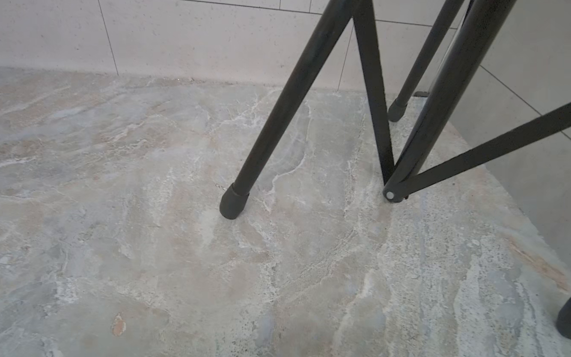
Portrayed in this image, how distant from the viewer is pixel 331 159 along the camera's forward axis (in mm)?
304

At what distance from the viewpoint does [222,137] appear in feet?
1.022

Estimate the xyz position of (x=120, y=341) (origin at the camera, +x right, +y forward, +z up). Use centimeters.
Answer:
(-9.6, 15.5, -8.9)

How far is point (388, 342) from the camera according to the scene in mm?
173

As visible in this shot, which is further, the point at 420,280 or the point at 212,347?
the point at 420,280

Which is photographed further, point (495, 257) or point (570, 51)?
point (570, 51)

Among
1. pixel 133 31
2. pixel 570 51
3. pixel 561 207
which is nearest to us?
pixel 561 207

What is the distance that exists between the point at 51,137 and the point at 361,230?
0.995 ft

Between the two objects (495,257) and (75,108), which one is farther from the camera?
(75,108)

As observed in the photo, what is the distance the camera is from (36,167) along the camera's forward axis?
9.80 inches

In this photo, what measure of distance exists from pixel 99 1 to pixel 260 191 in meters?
0.315

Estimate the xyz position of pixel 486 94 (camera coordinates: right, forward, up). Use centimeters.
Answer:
(26.3, 40.5, 9.9)

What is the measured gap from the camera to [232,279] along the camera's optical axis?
0.192 m

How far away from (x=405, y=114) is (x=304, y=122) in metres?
0.142

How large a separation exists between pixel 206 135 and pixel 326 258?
7.02 inches

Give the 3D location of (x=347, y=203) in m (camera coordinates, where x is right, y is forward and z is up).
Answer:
(0.055, 0.259, -0.023)

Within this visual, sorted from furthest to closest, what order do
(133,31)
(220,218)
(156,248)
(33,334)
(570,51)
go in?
(133,31)
(570,51)
(220,218)
(156,248)
(33,334)

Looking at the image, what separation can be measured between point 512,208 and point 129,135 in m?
0.385

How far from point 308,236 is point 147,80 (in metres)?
0.295

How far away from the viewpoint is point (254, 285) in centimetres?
19.1

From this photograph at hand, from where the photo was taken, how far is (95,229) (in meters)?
0.209

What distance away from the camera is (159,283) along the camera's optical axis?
184 millimetres

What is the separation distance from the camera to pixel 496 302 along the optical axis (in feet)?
0.673
